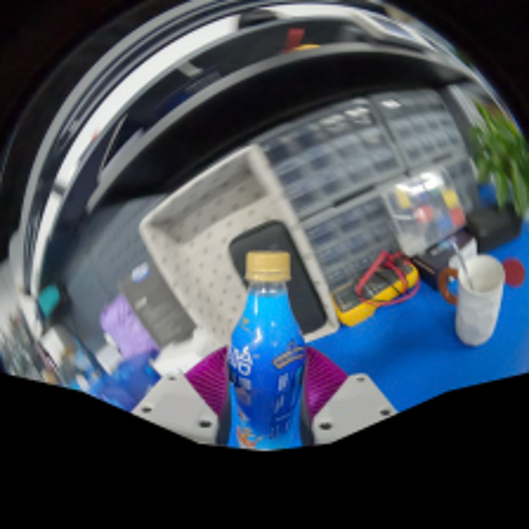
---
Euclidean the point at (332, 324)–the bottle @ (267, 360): 0.31 m.
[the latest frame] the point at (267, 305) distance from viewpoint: 0.11 m.
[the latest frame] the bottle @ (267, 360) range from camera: 0.10 m.
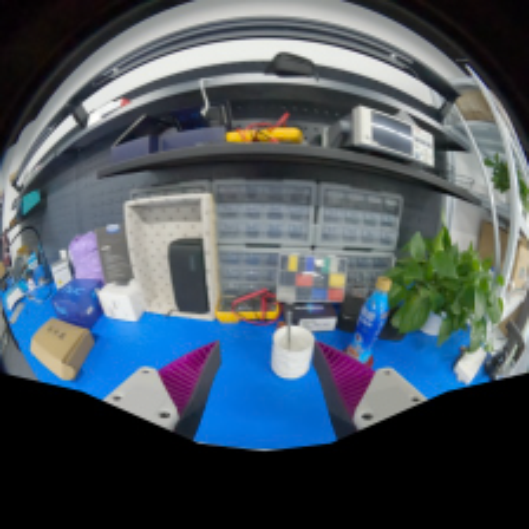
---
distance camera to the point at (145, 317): 0.48 m.
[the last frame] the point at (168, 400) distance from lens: 0.06 m.
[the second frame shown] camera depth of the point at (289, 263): 0.47 m.
